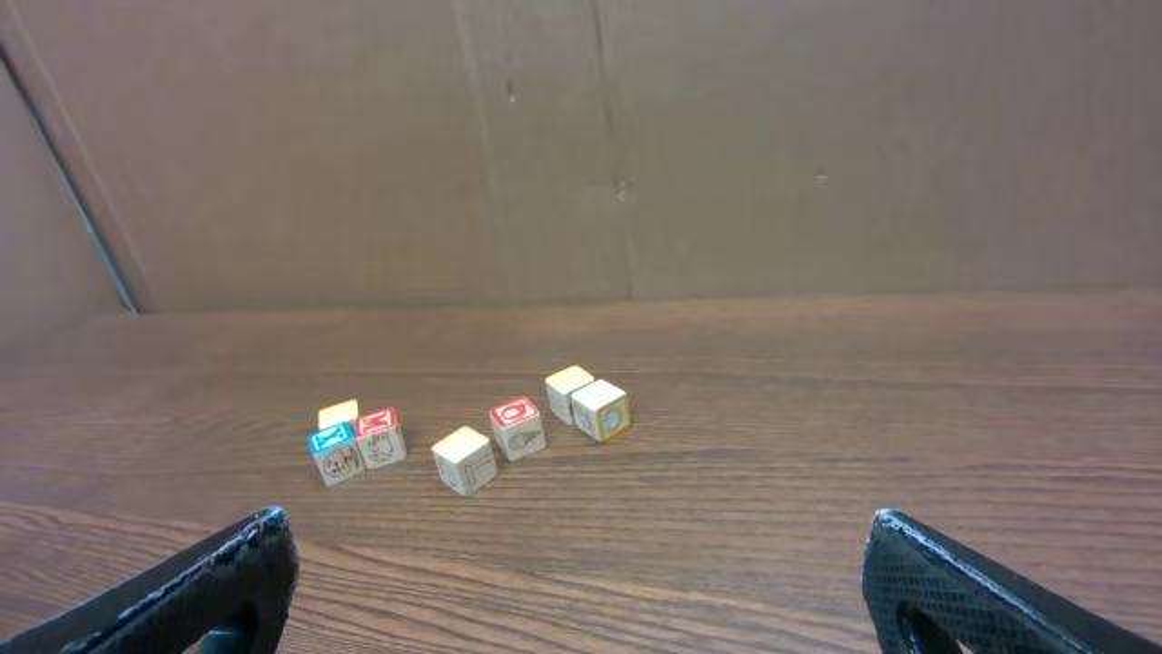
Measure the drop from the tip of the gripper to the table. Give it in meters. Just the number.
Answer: 0.19
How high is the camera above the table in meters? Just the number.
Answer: 0.26
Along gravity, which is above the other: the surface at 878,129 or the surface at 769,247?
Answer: surface at 878,129
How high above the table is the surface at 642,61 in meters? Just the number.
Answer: 0.24
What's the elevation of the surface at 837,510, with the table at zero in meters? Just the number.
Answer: 0.00
